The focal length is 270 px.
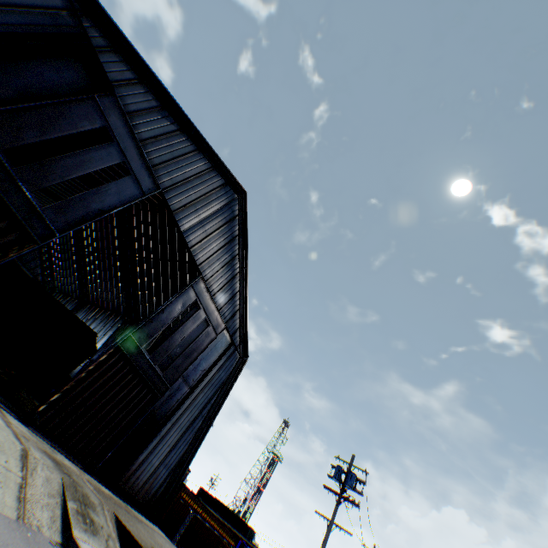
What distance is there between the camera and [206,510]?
22.5 m

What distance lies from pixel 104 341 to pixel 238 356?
1905 cm

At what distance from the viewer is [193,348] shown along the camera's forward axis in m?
17.8

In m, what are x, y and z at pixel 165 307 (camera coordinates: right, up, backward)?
(-6.27, -1.96, -15.86)

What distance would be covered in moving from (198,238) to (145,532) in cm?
1455

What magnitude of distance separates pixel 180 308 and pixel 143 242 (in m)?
15.8

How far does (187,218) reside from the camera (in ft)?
54.8

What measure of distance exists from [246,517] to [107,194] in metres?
91.4

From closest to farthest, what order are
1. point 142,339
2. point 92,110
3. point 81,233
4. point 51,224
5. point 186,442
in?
point 51,224 < point 92,110 < point 142,339 < point 186,442 < point 81,233

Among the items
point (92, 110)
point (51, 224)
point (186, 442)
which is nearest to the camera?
point (51, 224)

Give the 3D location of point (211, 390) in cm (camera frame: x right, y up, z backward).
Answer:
(-447, -836, -1975)

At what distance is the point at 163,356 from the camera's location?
52.5 ft

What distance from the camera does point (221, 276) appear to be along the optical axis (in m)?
19.5

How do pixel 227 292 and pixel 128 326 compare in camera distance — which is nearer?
pixel 227 292

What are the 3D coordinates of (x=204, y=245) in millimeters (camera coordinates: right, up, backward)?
(-4576, 1881, -17969)

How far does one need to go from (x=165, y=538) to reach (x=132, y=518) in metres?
4.78

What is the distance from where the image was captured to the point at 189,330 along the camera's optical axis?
57.1 feet

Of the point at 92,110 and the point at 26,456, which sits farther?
the point at 92,110

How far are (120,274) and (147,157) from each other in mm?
22827

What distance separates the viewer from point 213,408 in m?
20.1

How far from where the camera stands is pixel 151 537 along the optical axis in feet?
39.4

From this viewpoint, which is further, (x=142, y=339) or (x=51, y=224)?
(x=142, y=339)

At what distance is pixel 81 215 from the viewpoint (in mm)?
12047
